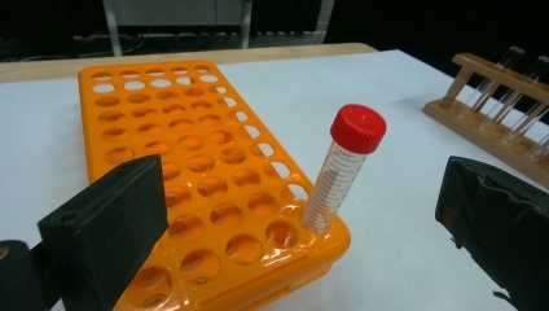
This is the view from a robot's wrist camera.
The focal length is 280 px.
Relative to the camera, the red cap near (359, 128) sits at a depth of 11 cm.
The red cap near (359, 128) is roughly 2 cm across.
